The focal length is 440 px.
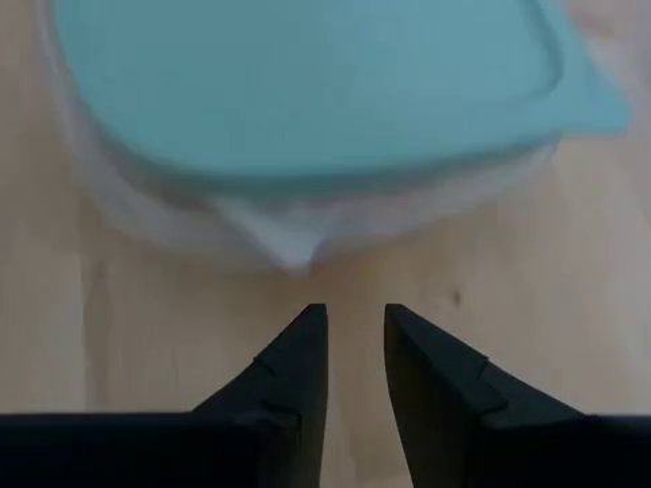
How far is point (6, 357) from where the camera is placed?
15.1cm

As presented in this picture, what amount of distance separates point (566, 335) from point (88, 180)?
21.3 cm

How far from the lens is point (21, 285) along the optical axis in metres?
0.160

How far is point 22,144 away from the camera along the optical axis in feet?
0.593

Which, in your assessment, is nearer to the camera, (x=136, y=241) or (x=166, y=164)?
(x=166, y=164)

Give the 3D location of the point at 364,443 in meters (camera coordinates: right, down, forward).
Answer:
(0.014, 0.074, 0.162)

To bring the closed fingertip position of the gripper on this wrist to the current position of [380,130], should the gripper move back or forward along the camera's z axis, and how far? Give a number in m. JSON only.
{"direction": "forward", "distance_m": 0.024}

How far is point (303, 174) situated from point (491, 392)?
0.256 ft

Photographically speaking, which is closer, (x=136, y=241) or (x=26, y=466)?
(x=26, y=466)

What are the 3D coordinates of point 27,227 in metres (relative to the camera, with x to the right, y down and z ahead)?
(-0.117, -0.007, 0.169)

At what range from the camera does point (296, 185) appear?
0.124 metres

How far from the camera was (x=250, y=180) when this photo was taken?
0.120 meters

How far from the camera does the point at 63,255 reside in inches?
6.58

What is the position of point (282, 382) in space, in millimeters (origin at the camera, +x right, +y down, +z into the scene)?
(-6, 21, 65)

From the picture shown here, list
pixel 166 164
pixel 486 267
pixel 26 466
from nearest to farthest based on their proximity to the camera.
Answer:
pixel 26 466, pixel 166 164, pixel 486 267

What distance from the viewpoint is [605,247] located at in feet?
0.705

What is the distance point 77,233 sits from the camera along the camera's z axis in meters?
0.171

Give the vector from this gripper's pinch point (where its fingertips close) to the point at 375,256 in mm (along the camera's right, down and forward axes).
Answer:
(13, -13, 82)

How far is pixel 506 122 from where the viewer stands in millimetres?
141

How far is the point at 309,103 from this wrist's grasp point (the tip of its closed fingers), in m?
0.068

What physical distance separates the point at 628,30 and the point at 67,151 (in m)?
0.332

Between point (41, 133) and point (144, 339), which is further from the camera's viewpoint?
point (41, 133)

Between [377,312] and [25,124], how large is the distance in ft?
0.559

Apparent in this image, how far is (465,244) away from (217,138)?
126 mm

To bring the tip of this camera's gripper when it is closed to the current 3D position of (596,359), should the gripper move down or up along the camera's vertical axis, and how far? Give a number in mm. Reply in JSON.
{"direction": "down", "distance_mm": 31}

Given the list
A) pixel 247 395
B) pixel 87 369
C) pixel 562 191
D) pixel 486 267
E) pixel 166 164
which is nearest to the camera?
pixel 247 395

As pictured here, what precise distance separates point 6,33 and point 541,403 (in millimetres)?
256
